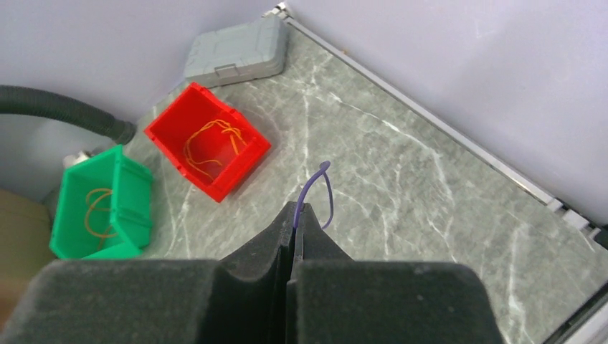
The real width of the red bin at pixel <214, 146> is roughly 120 millimetres.
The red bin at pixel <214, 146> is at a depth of 549 millimetres.
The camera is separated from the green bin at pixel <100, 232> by 533 millimetres.
